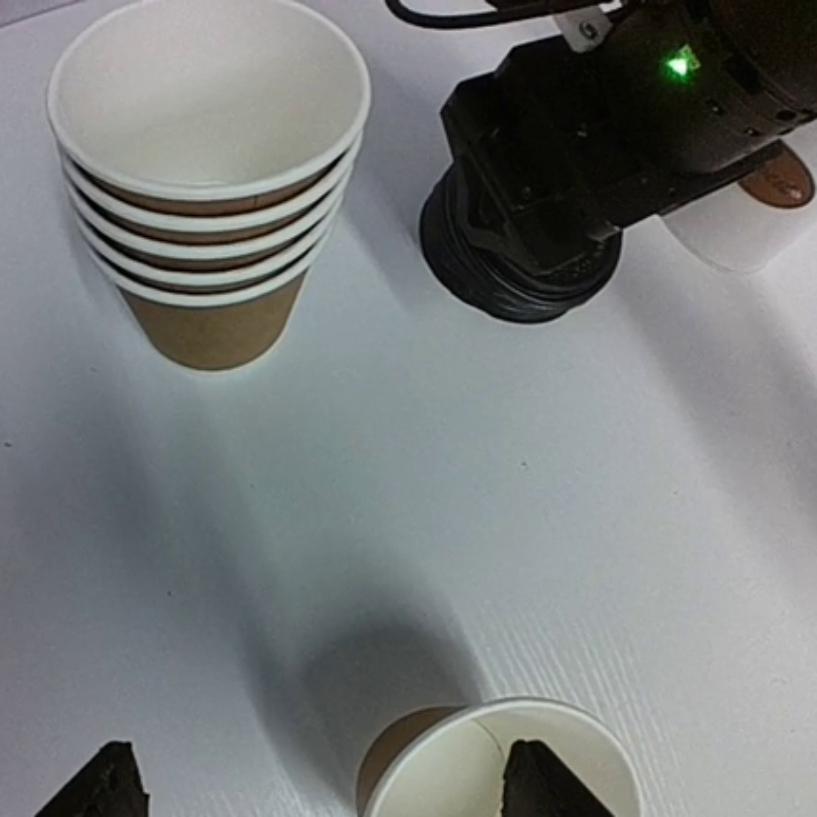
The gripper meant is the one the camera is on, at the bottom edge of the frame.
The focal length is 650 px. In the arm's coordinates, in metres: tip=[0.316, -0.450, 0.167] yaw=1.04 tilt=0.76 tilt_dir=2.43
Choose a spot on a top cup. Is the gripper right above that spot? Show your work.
Top cup: pixel (209, 103)
Spot straight below the gripper: (263, 695)
Offset right in the image: about -0.031 m
Offset up in the image: about 0.173 m
Image right, in the arm's axes = (cos(yaw), sin(yaw)) = (cos(1.04), sin(1.04)) = (0.506, 0.862)
Image up, in the arm's axes = (-sin(yaw), cos(yaw)) = (-0.862, 0.506)
Move = offset right * image right + offset up * image up = -0.031 * (0.506, 0.862) + 0.173 * (-0.862, 0.506) = (-0.165, 0.061) m
Target = tip + move = (0.316, -0.450) + (-0.165, 0.061) = (0.151, -0.389) m
Distance to move = sqrt((-0.165)^2 + 0.061^2) = 0.176 m
Lined up (within 0.02 m)? 0.176 >= 0.02, so no
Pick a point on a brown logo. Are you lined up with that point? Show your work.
Brown logo: pixel (785, 185)
Spot straight below the gripper: (263, 695)
Offset right in the image: about 0.247 m
Offset up in the image: about 0.227 m
Image right, in the arm's axes = (cos(yaw), sin(yaw)) = (cos(1.04), sin(1.04)) = (0.506, 0.862)
Image up, in the arm's axes = (-sin(yaw), cos(yaw)) = (-0.862, 0.506)
Move = offset right * image right + offset up * image up = 0.247 * (0.506, 0.862) + 0.227 * (-0.862, 0.506) = (-0.071, 0.328) m
Target = tip + move = (0.316, -0.450) + (-0.071, 0.328) = (0.245, -0.122) m
Distance to move = sqrt((-0.071)^2 + 0.328^2) = 0.336 m
Lined up (within 0.02 m)? 0.336 >= 0.02, so no
